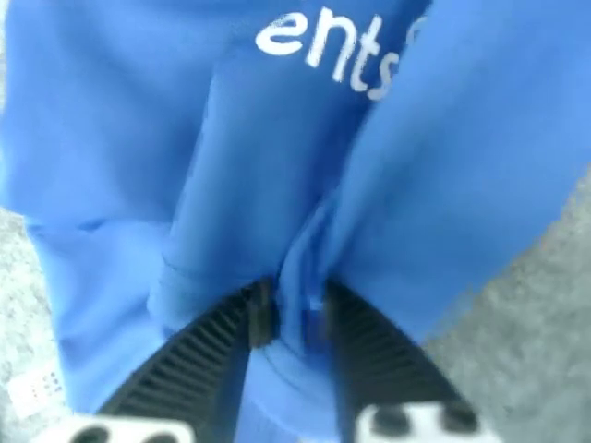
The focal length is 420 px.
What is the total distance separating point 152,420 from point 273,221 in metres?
0.062

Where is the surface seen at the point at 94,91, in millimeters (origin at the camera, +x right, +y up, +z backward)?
(-57, 37, -119)

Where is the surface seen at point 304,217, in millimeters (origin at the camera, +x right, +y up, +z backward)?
(3, 1, -125)

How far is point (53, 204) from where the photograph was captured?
4.94 inches

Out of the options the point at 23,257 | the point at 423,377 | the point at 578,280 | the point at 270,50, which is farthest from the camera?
the point at 23,257

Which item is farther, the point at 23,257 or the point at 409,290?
the point at 23,257

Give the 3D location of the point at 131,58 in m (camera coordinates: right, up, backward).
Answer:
(-0.046, 0.046, -0.118)

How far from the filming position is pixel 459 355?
141mm

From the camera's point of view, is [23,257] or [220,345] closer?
[220,345]

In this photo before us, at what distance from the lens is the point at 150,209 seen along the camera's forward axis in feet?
0.424

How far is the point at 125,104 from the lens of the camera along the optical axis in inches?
4.76

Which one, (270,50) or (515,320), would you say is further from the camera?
(515,320)

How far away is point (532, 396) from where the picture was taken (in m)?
0.141

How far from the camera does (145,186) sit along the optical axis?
127mm

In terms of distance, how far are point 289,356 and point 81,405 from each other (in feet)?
0.242

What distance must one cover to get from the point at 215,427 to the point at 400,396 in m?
0.037

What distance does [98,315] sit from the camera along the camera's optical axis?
5.40 inches

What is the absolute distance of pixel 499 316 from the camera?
0.136 metres

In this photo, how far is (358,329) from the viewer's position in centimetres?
10.7

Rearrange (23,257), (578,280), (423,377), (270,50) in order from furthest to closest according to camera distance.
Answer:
(23,257), (578,280), (270,50), (423,377)

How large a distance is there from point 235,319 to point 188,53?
74mm

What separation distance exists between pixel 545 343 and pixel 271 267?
0.306 ft

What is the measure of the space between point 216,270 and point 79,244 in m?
0.045
